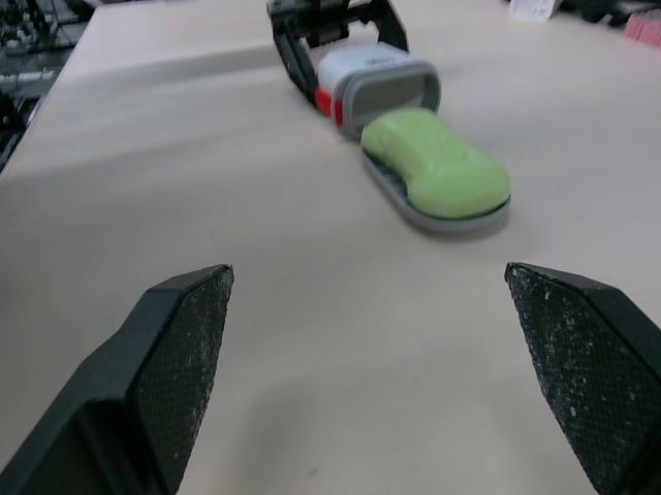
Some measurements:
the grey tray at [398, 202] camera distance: 8.2 inches
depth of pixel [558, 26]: 17.7 inches
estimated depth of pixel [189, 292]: 3.0 inches
